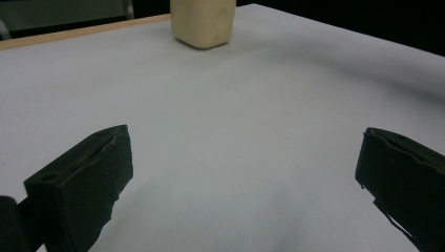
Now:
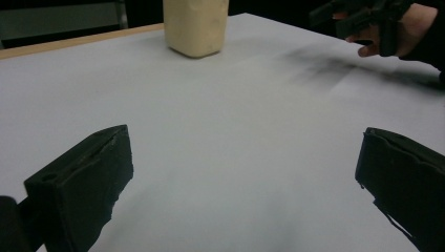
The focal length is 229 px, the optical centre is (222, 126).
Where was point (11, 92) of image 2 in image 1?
[15, 84]
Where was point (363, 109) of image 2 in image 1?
[377, 105]
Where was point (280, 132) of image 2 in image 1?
[290, 128]
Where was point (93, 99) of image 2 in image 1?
[98, 91]
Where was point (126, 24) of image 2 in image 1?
[132, 15]
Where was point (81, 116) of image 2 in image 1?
[85, 108]
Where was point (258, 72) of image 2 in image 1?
[267, 65]
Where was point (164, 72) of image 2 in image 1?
[170, 64]
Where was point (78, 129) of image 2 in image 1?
[82, 122]
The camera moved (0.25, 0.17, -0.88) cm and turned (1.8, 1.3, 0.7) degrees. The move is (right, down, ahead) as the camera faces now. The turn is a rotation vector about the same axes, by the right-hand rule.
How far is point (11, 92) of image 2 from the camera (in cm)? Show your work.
Same point in image 1: (15, 84)
Lens distortion: small
With the camera's turn undone = (15, 84) rotated by (-1.8, -1.3, -0.7) degrees = (6, 93)
Shift in x = 6 - 11 = -5 px, too small to triangulate
Depth by eye ≈ 25.4 cm
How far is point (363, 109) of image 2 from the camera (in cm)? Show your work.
Same point in image 1: (377, 105)
Lens distortion: small
With the camera's turn undone = (377, 105) rotated by (-1.8, -1.3, -0.7) degrees = (369, 111)
Shift in x = 369 - 363 = 6 px, too small to triangulate
Depth by eye ≈ 29.9 cm
